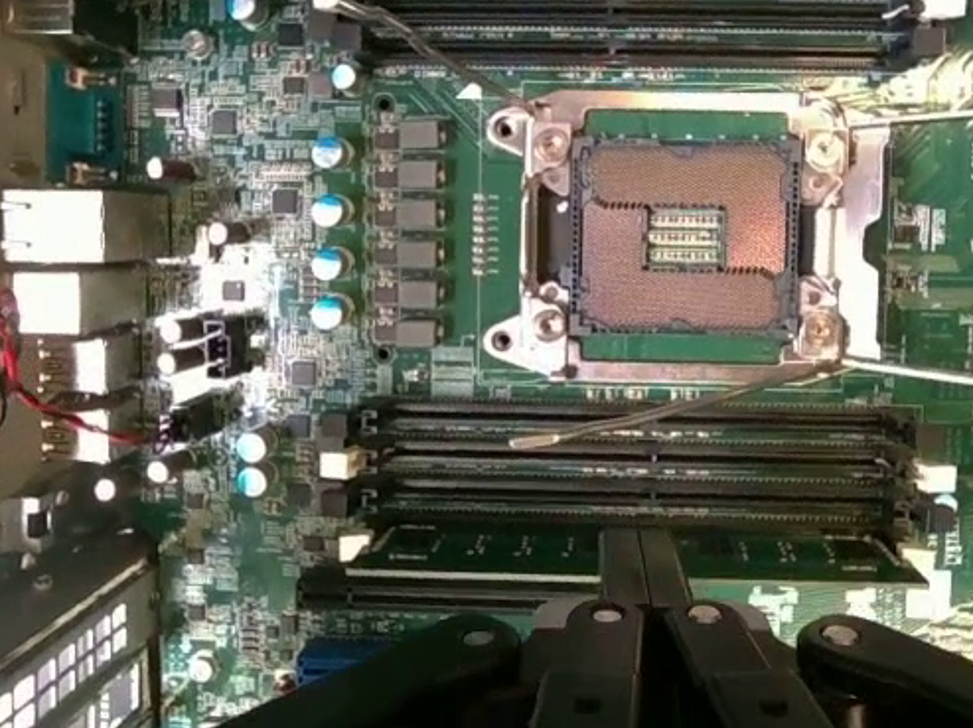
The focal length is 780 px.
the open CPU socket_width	0.09m
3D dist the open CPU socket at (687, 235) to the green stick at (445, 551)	0.10m
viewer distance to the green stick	0.19m
